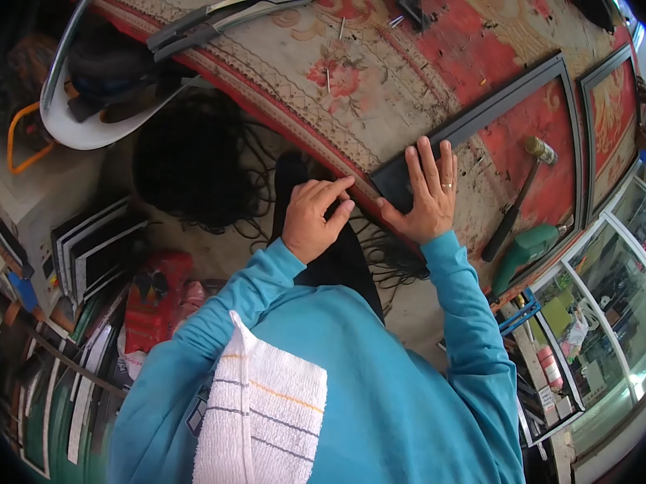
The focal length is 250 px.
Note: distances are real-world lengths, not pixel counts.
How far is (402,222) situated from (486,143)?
20.9 centimetres

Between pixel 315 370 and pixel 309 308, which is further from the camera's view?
pixel 309 308

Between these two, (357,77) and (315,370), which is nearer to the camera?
(315,370)

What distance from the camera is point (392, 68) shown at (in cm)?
26.2

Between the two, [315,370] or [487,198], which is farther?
[487,198]

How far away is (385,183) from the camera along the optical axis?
1.152 ft

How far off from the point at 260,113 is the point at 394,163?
203 mm

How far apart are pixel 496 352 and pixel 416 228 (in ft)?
0.760

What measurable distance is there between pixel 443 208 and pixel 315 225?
0.193 meters

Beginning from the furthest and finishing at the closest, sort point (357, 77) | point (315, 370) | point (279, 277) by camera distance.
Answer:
point (279, 277) > point (357, 77) > point (315, 370)

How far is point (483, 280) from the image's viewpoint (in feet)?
1.799

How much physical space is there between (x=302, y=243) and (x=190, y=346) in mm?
216

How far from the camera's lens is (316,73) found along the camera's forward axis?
0.262 metres

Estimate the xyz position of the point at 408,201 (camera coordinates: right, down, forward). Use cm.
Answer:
(13.0, -6.2, 35.9)

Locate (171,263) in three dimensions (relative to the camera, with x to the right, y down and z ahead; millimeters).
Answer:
(-900, 136, 1273)

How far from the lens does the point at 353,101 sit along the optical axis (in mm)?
290

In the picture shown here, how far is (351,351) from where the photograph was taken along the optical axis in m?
0.309

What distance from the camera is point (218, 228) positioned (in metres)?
1.292

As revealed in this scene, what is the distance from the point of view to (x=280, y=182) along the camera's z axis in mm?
1010

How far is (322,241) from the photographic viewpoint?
13.95 inches

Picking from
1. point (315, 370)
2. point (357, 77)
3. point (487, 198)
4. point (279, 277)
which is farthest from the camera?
point (487, 198)

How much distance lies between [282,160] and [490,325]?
2.997 ft

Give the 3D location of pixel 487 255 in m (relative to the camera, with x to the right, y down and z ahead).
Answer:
(0.369, 0.034, 0.468)
